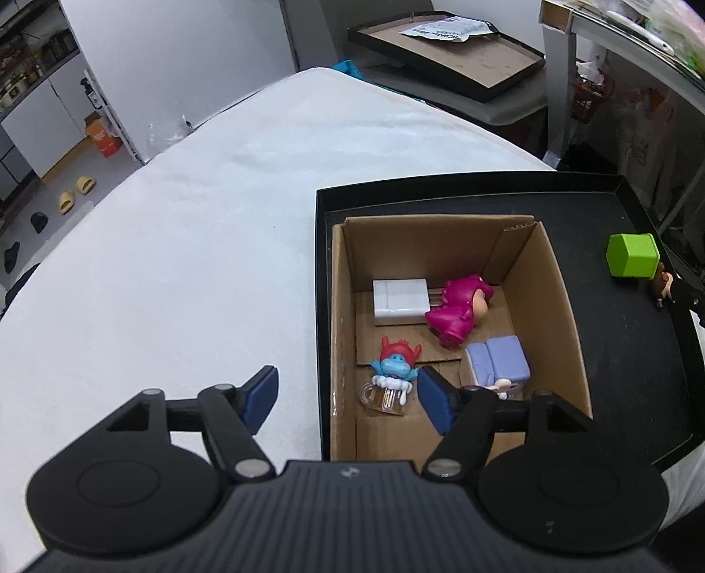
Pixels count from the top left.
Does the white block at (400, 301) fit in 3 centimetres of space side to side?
no
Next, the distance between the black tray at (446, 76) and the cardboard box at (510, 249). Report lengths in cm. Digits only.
45.7
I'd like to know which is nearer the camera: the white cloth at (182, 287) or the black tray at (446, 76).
white cloth
